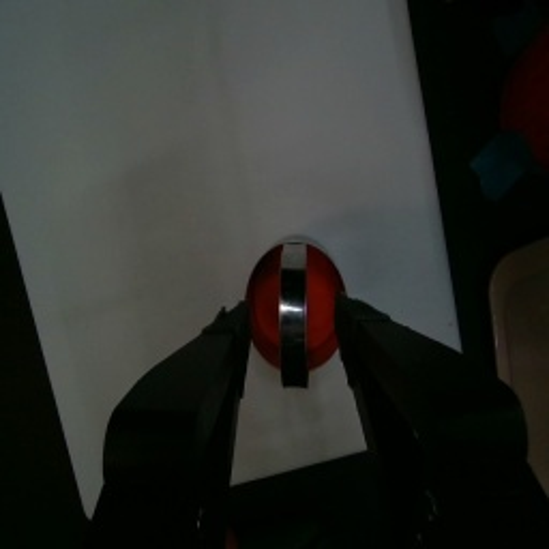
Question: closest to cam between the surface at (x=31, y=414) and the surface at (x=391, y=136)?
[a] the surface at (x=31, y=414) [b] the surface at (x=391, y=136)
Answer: b

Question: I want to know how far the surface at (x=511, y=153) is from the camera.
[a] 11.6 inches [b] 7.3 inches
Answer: b

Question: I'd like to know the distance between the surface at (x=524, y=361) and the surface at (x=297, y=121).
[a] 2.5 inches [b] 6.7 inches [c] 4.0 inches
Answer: b

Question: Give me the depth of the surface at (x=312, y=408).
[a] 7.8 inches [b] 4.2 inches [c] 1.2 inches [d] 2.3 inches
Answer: a

